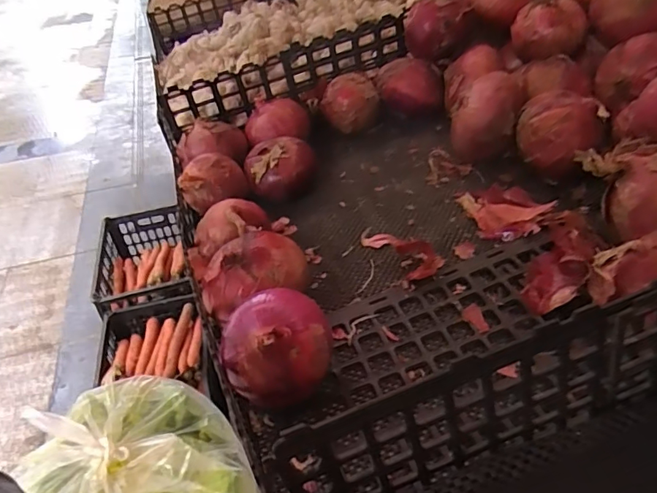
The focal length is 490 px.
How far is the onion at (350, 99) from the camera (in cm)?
74.6
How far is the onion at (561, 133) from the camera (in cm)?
54.6
